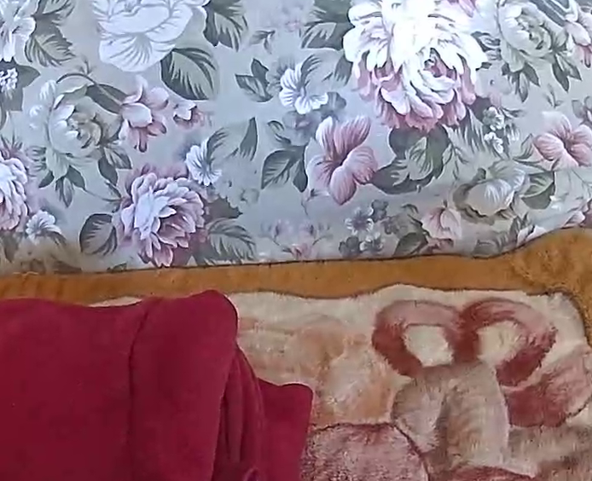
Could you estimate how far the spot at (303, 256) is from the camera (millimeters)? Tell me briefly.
452 mm or so.

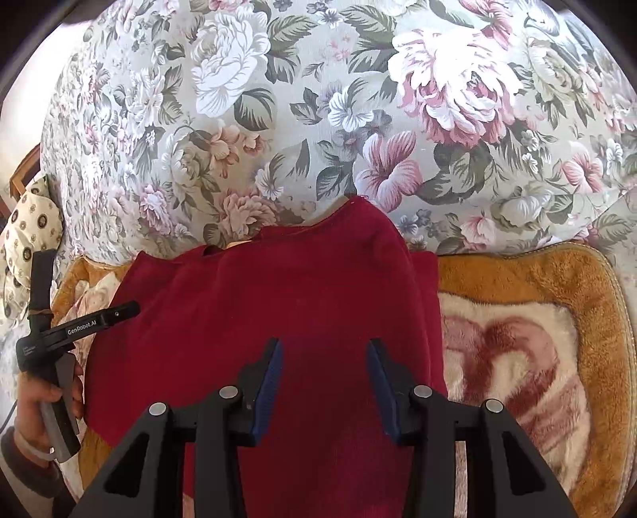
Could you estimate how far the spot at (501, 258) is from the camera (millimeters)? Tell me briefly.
194 mm or so.

